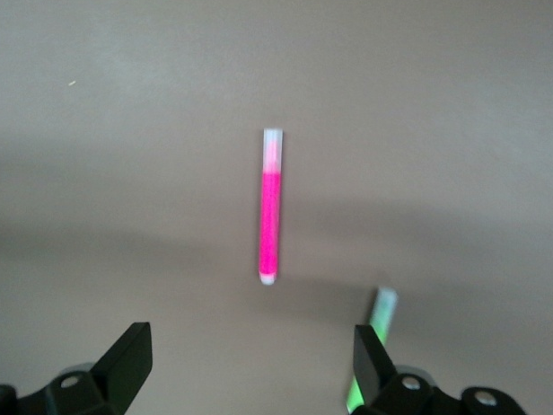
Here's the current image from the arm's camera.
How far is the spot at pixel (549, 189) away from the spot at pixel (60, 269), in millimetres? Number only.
441
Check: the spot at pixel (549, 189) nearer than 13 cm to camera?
no
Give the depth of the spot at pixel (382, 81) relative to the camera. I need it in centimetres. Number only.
28.0
